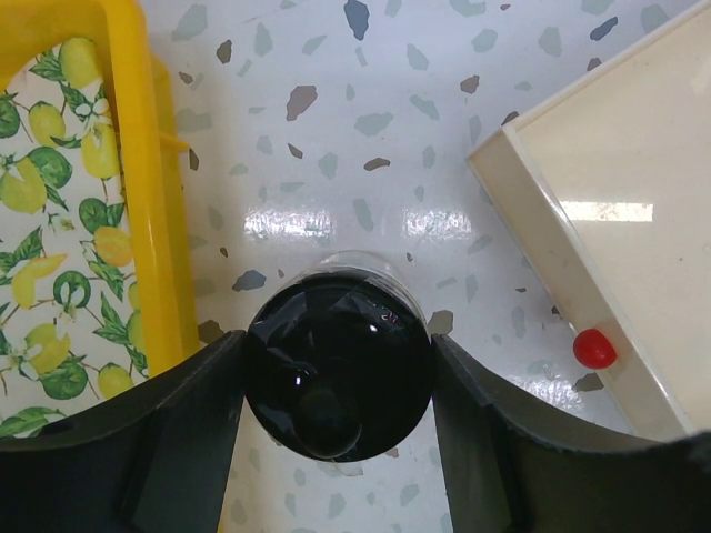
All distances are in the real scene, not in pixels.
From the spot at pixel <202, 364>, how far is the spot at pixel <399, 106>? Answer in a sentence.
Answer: It comes to 17.9 centimeters.
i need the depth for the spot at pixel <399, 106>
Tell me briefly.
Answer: Roughly 23.4 centimeters.
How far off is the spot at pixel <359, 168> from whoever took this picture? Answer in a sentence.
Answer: It's roughly 23.8 centimeters from the lens.
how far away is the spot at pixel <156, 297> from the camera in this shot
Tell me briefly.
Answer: 18.6 centimeters from the camera.
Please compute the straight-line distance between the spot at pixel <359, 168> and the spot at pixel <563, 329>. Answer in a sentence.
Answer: They're about 14.5 centimeters apart.
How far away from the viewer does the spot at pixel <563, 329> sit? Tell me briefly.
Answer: Close to 24.1 centimeters.
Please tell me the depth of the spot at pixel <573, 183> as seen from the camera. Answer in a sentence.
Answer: The camera is 23.1 centimeters from the spot at pixel <573, 183>.
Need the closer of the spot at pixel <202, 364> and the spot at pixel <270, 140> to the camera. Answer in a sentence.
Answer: Pretty sure it's the spot at pixel <202, 364>.
